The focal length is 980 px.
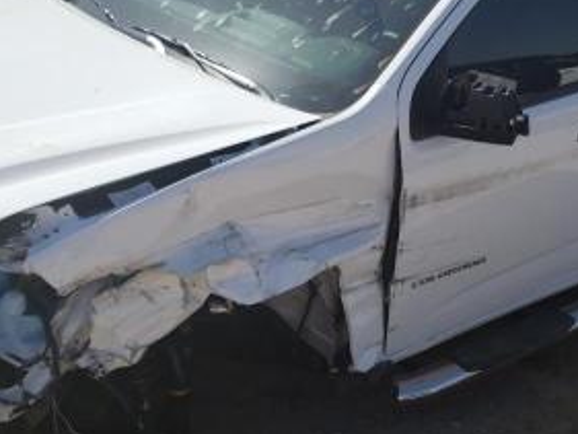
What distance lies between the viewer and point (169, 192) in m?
2.58

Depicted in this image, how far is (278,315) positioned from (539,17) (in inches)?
56.1

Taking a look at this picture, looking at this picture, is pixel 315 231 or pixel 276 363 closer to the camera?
pixel 315 231

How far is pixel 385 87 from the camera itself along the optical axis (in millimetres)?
3024

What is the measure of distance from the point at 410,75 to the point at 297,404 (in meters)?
1.47

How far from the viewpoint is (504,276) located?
3647mm

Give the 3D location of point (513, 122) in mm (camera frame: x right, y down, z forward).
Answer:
(676, -285, 2926)

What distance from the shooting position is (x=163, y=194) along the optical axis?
8.41 feet

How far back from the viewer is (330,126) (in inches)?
114

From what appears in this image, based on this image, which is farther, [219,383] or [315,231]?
[219,383]

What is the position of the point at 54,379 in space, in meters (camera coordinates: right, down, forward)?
(-0.60, 0.41, 2.54)

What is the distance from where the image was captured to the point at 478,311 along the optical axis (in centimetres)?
362

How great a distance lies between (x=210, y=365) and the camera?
4.03m

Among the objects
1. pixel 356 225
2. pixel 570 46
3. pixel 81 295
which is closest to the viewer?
pixel 81 295

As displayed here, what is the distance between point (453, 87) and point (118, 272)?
3.87 ft

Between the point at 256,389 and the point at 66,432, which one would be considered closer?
the point at 66,432

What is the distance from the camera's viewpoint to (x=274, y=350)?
347 cm

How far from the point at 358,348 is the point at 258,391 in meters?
0.87

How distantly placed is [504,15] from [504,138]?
24.9 inches

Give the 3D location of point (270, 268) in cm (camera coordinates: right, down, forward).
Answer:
(-5, 15, 282)

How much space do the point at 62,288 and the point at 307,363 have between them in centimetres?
121

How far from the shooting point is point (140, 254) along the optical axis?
2.57 m

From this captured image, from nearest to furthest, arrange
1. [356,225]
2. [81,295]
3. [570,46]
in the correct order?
1. [81,295]
2. [356,225]
3. [570,46]
